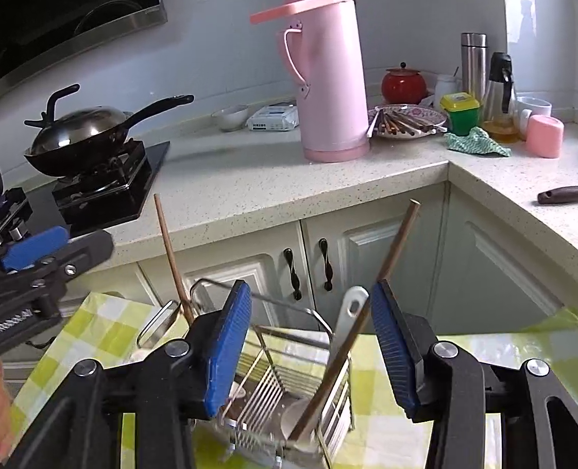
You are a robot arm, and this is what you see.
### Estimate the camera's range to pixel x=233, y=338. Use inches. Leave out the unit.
3.8

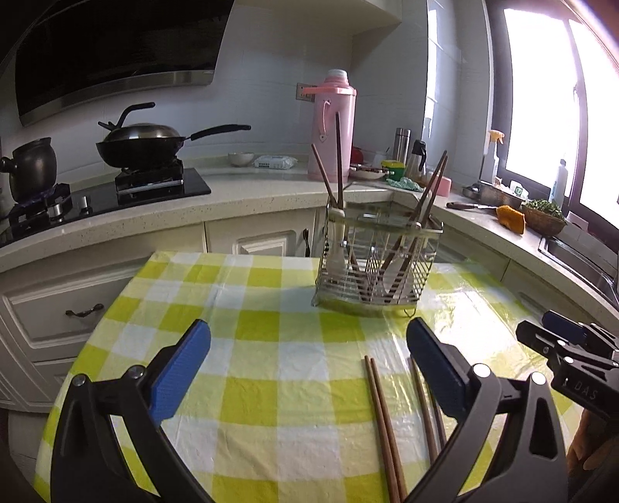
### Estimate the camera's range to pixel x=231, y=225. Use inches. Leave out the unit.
20.9

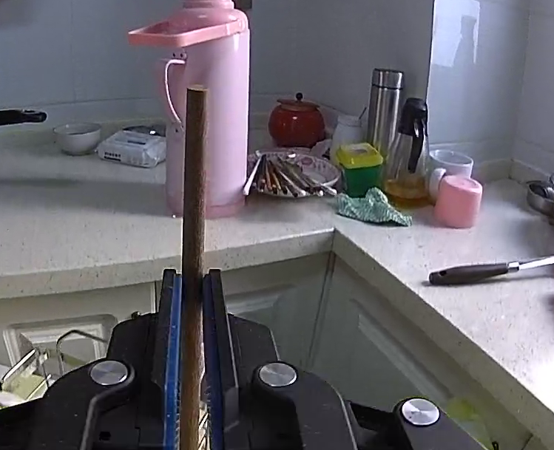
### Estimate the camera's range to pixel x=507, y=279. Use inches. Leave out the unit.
23.8

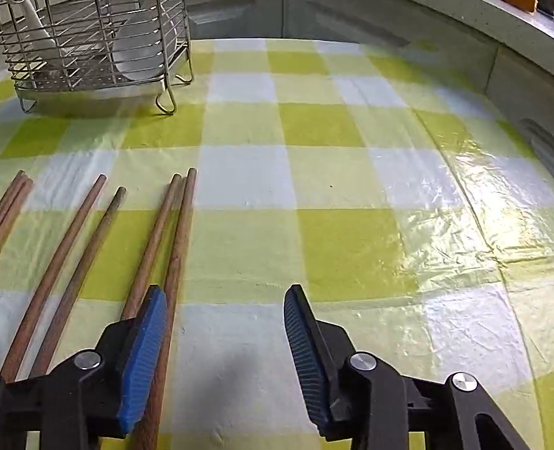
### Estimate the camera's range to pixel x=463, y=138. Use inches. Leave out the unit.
10.2

